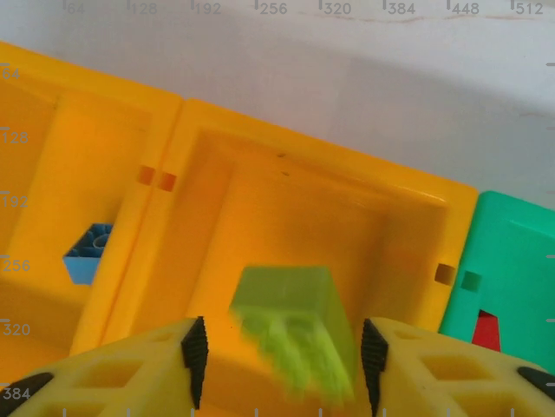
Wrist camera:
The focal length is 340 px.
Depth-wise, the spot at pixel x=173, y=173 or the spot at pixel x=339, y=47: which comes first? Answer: The spot at pixel x=173, y=173
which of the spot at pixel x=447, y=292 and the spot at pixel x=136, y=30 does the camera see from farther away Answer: The spot at pixel x=136, y=30
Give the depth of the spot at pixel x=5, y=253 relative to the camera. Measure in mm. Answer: Approximately 210 mm
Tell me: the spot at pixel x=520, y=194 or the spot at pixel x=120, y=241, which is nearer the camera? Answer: The spot at pixel x=120, y=241
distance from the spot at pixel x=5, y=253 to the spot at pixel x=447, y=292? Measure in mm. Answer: Approximately 247 mm
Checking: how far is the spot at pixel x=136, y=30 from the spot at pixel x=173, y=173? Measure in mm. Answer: Approximately 142 mm
